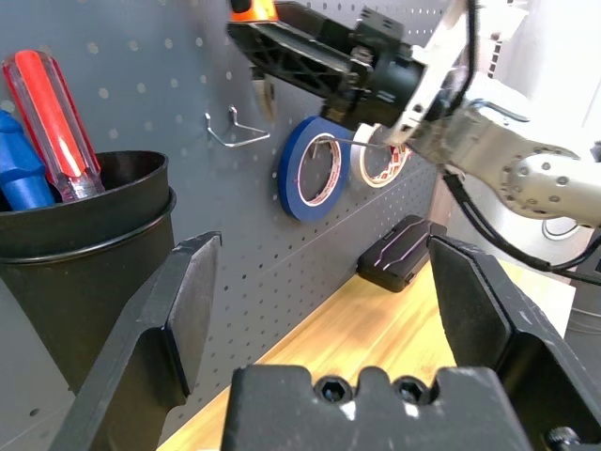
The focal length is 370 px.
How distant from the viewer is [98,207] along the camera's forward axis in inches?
5.26

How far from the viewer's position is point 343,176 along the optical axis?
445 millimetres

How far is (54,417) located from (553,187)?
378 millimetres

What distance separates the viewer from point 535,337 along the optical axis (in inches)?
2.95

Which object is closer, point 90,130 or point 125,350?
point 125,350

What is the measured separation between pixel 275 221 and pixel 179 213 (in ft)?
0.403

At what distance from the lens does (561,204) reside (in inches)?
9.27

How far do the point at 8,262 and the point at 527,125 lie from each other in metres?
0.276

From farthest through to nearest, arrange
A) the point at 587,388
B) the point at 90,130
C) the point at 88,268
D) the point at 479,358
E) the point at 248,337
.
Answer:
the point at 248,337 → the point at 90,130 → the point at 88,268 → the point at 479,358 → the point at 587,388

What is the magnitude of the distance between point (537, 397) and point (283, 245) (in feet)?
1.158

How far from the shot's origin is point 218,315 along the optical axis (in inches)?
14.55

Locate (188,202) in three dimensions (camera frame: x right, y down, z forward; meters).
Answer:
(-0.089, -0.018, 0.296)

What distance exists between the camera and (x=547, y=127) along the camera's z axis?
22.8 cm

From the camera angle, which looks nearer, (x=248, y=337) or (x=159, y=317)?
(x=159, y=317)

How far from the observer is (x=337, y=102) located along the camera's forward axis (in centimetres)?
23.8

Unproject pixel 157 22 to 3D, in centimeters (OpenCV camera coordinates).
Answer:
(-8.9, -12.7, 23.0)

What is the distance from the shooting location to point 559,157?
0.225m
